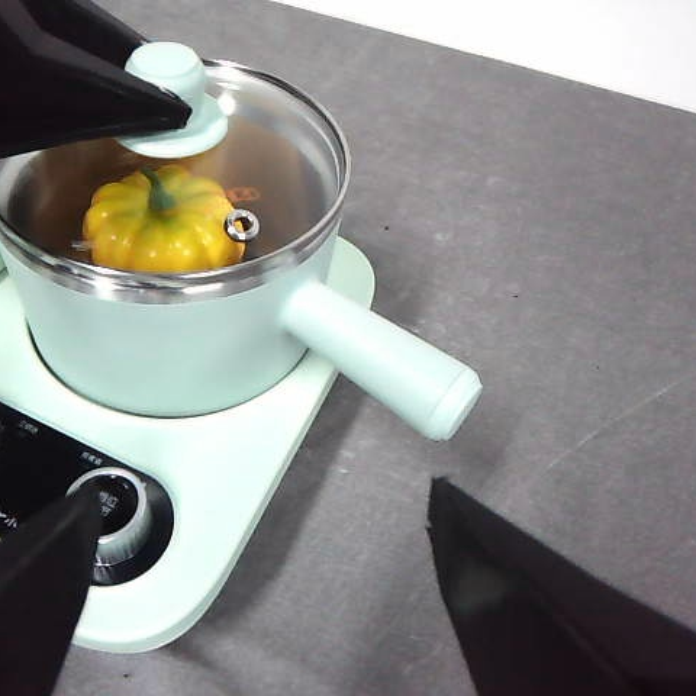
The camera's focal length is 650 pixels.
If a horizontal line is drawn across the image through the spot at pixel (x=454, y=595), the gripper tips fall above it.
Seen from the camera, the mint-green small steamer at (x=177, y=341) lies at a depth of 26.4 centimeters.
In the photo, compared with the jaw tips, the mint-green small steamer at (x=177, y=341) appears higher.
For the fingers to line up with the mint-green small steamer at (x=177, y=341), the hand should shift 3.5 centimeters to the left.
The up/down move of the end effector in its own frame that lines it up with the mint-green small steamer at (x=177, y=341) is 2.2 centimeters down.
